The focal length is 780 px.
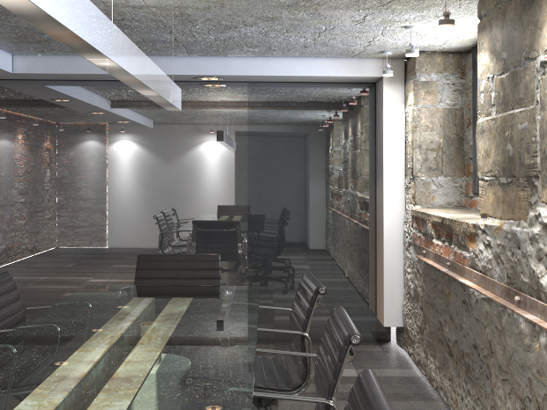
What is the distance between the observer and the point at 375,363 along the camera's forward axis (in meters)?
5.41

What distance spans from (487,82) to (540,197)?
85 cm

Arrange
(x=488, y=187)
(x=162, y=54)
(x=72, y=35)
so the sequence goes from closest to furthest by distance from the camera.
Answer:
(x=72, y=35)
(x=488, y=187)
(x=162, y=54)

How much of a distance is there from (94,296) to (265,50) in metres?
2.35

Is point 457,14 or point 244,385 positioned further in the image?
point 457,14

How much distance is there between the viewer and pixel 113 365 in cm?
242

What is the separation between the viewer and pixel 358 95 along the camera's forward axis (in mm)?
6029

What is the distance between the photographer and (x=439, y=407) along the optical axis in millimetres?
4413

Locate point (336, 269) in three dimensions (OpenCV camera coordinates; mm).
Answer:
(491, 499, 6081)

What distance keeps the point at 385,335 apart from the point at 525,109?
3.39 metres

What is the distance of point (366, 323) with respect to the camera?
610cm

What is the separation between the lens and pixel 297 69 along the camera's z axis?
222 inches

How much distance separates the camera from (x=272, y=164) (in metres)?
6.04

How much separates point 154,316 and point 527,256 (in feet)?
4.92

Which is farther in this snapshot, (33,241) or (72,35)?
(33,241)

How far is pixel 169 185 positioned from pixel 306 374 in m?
3.10

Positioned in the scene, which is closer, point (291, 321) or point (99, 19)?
point (99, 19)

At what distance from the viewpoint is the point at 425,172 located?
211 inches

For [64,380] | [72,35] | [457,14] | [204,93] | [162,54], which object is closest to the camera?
[72,35]

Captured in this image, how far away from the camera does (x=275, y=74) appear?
564cm

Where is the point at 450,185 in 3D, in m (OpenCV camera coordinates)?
(1.22, -0.14, 5.35)

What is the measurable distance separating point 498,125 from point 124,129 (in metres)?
3.44

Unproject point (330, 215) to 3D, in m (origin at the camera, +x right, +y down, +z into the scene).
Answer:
(0.44, 0.08, 6.06)
